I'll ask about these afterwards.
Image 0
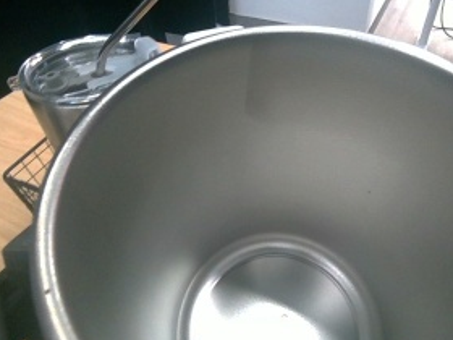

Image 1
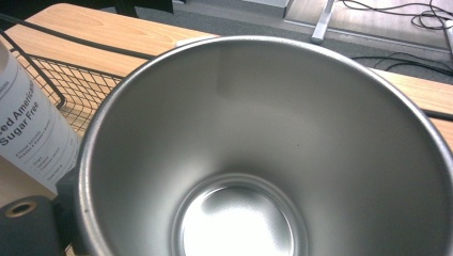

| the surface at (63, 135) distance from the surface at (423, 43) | 2.00 m. |
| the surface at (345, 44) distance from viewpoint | 1.52 m. |
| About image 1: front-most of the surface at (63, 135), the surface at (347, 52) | The surface at (63, 135). |
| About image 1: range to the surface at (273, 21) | 1.73 m. |
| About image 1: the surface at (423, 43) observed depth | 1.49 m. |
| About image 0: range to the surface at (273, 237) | 0.16 m. |
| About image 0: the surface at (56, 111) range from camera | 0.21 m. |
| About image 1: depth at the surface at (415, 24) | 1.62 m. |
